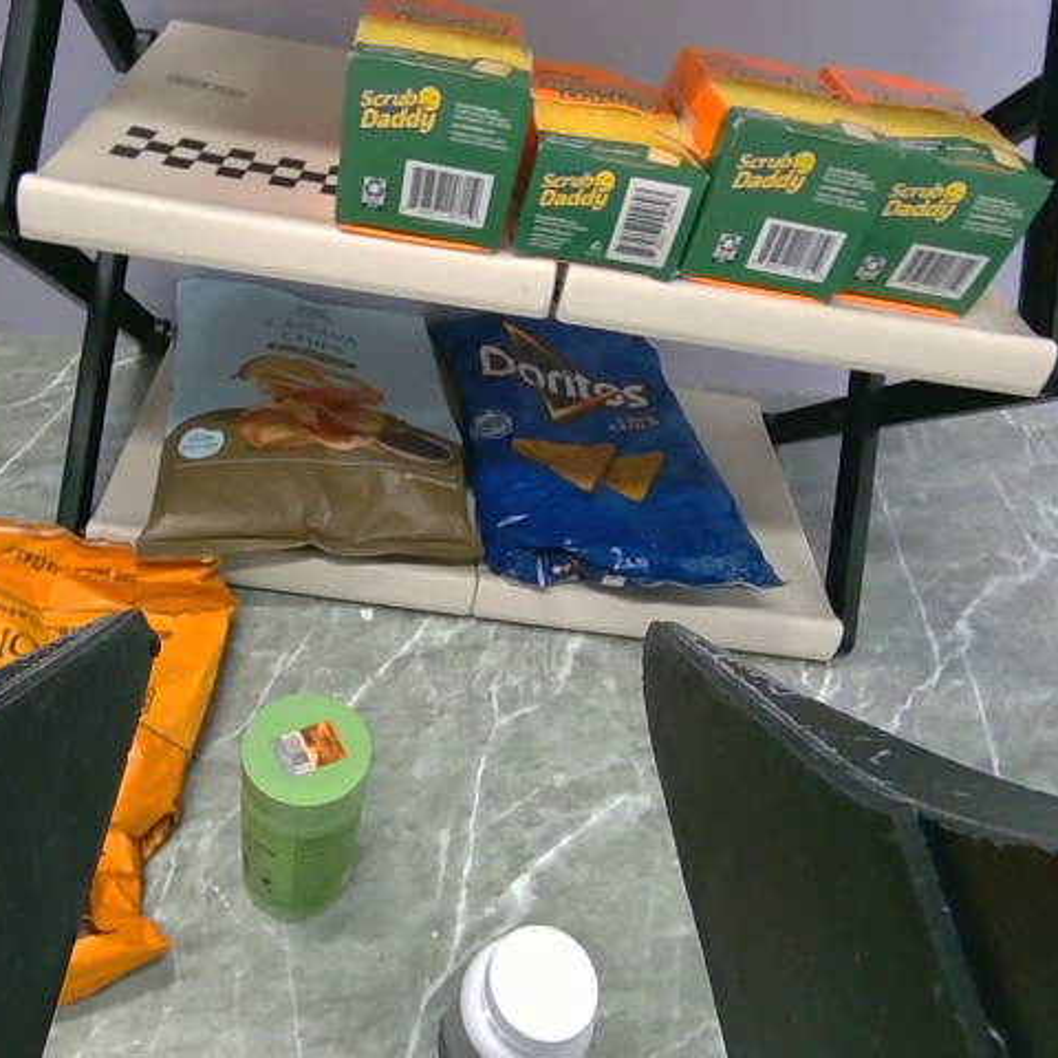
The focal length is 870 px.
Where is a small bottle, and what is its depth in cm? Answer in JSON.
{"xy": [525, 1003], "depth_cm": 29.3}
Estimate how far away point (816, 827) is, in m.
0.082
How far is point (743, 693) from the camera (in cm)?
10.7
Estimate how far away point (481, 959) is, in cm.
31.5
